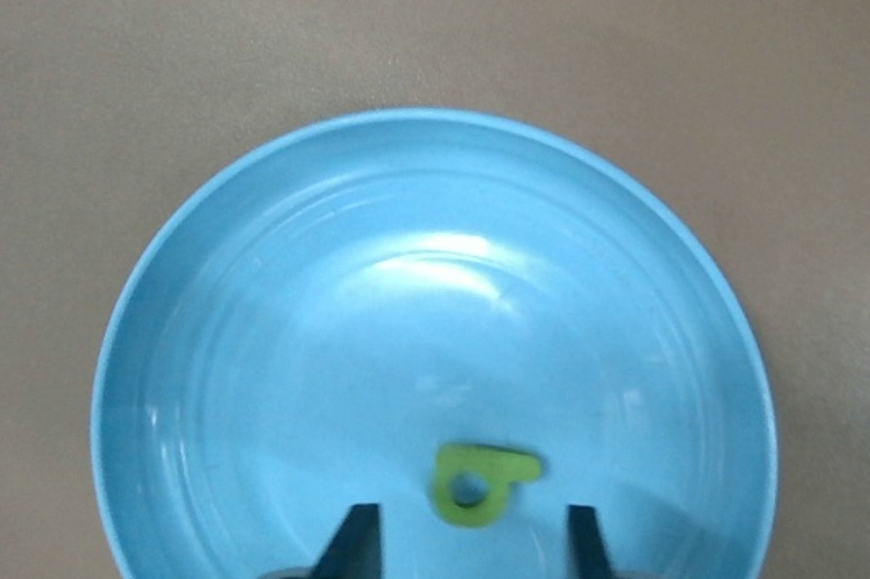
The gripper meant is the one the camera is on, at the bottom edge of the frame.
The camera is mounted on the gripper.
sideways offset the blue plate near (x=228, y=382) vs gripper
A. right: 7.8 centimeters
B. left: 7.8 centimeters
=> B
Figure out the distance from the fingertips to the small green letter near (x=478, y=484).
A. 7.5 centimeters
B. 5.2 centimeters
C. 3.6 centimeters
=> C
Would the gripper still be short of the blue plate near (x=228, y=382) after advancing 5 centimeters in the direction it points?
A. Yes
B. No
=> B
